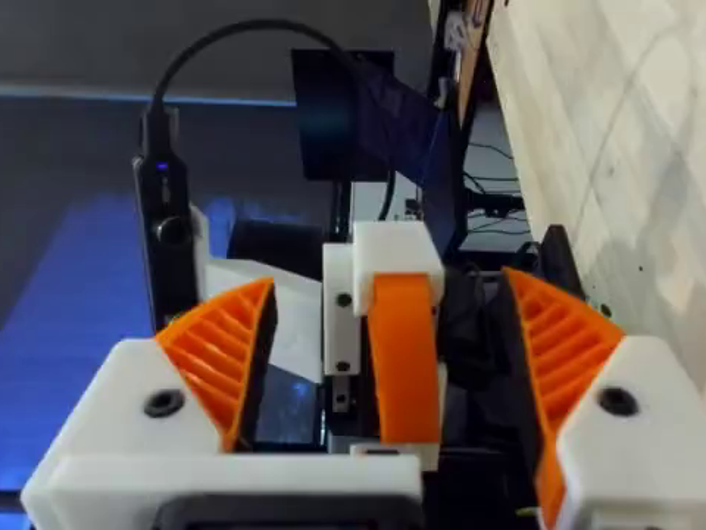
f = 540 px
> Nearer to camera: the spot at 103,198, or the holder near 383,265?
the holder near 383,265
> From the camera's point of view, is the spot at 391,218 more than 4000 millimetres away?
nope
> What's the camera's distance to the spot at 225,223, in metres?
2.833 metres or so.
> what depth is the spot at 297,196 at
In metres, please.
Roughly 2.873 metres from the viewpoint.
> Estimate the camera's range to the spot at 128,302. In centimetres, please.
260.2 centimetres from the camera.
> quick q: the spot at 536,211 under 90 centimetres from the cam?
yep
